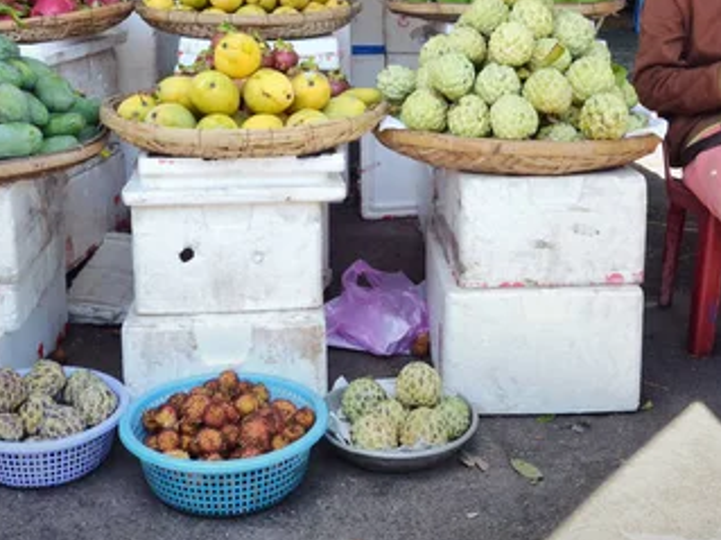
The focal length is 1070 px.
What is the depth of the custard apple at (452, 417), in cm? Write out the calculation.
Edges: (445, 395), (461, 436)
Actual size ≈ 11.0 cm
Size in the image = √((461 - 445)² + (436 - 395)²) = 44 px
Depth = focal length × actual size / size in the image = 1070 × 11.0 / 44 = 267.5 cm
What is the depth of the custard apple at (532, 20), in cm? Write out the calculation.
Edges: (509, 18), (554, 18)
Actual size ≈ 12.8 cm
Size in the image = 554 - 509 = 45 px
Depth = focal length × actual size / size in the image = 1070 × 12.8 / 45 = 304.4 cm
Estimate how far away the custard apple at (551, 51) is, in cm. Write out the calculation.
Edges: (532, 56), (569, 56)
Actual size ≈ 10.3 cm
Size in the image = 569 - 532 = 37 px
Depth = focal length × actual size / size in the image = 1070 × 10.3 / 37 = 297.9 cm
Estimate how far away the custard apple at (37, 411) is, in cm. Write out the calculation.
Edges: (48, 395), (26, 437)
Actual size ≈ 11.5 cm
Size in the image = √((48 - 26)² + (437 - 395)²) = 47 px
Depth = focal length × actual size / size in the image = 1070 × 11.5 / 47 = 261.8 cm
